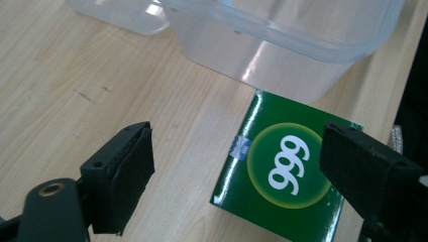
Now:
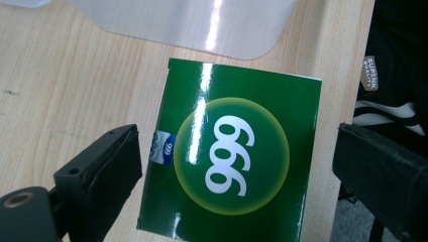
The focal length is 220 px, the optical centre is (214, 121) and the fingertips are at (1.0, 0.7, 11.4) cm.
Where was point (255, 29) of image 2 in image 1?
[306, 83]
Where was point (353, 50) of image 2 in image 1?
[385, 115]
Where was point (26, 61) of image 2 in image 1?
[125, 69]
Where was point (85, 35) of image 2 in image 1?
[173, 60]
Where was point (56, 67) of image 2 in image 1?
[145, 77]
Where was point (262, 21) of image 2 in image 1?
[313, 79]
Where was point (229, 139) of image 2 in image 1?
[291, 152]
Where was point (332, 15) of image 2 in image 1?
[370, 85]
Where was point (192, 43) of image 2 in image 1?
[255, 83]
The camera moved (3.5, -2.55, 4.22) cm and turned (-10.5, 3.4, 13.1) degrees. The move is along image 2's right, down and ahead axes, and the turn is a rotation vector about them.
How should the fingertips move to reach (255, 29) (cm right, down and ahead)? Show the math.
In image 1: (306, 83)
Lens distortion: small
Corrected for the turn = (306, 83) rotated by (10.5, -3.4, -13.1) degrees = (280, 22)
Parallax in x = 280 − 255 = 25 px
Pixels from centre = 280 − 214 = 66 px
Depth = (focal length × move right − pixels from centre × move ahead) / parallax = (220 × 3.5 − 66 × 4.22) / 25 = (770 − 278.52) / 25 = 491.48 / 25 = 19.7 cm
Right of the camera = (x − centre x) × depth / focal length = (255 − 214) × 19.7 / 220 = 3.7 cm
Down from the camera = (y − centre y) × depth / focal length = (29 − 121) × 19.7 / 220 = -8.2 cm
From the fingertips = (right, down, depth) − fingertips = (3.7, -8.2, 19.7) − (1.0, 0.7, 11.4) = (2.7, -8.9, 8.3) cm
Is that point where the fingertips would close? no
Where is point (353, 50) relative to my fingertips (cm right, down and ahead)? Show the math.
In image 1: (385, 115)
Lens distortion: small
Corrected for the turn = (385, 115) rotated by (10.5, -3.4, -13.1) degrees = (361, 38)
Parallax in y = 38 − 50 = -12 px
Pixels from centre = 38 − 121 = -83 px
Depth = (focal length × move down − pixels from centre × move ahead) / parallax = (220 × (-2.55) − (-83) × 4.22) / (-12) = (-561 − (-350.26)) / (-12) = -210.74 / (-12) = 17.6 cm
Right of the camera ≈ 11.3 cm
Down from the camera ≈ -5.7 cm
From the fingertips = (right, down, depth) − fingertips = (11.3, -5.7, 17.6) − (1.0, 0.7, 11.4) = (10.3, -6.4, 6.2) cm
Is that point where the fingertips would close? no
